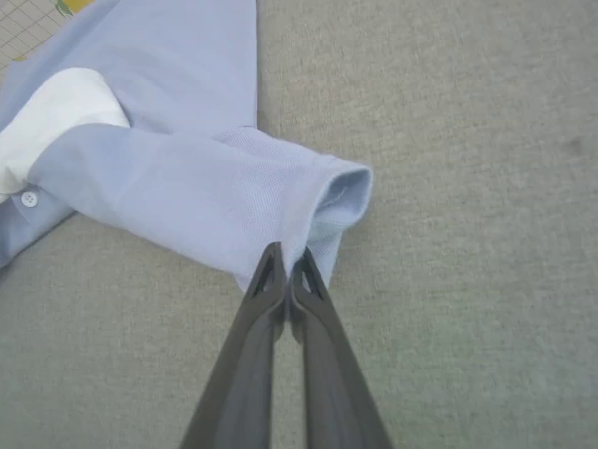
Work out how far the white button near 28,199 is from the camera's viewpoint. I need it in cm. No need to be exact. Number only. 22
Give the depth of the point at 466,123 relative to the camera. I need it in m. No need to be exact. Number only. 0.15
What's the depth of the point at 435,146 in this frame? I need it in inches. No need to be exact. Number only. 6
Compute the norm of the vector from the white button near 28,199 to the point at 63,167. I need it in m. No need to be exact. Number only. 0.08
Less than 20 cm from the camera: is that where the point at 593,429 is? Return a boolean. True
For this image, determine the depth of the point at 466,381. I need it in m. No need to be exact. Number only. 0.13
